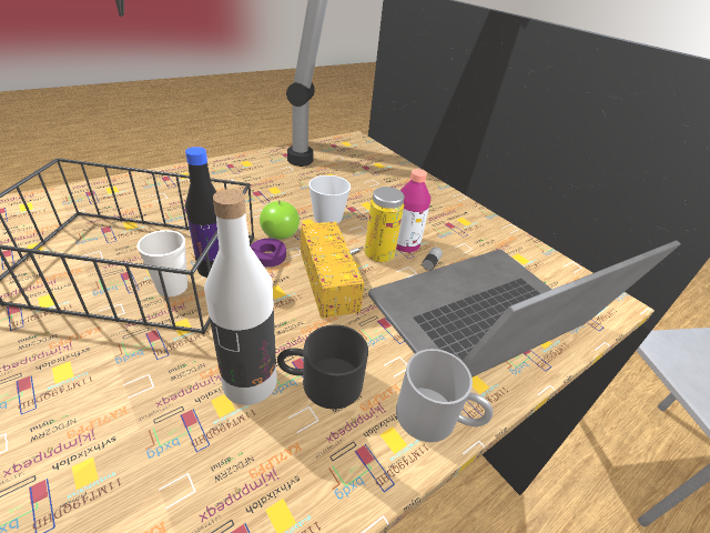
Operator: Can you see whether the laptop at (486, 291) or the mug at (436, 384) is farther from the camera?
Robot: The laptop.
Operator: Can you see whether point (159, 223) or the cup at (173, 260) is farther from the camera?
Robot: Point (159, 223).
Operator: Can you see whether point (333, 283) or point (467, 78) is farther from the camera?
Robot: Point (467, 78).
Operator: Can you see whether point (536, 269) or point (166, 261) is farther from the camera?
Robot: Point (536, 269).
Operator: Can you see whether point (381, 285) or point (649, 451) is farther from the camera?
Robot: Point (649, 451).
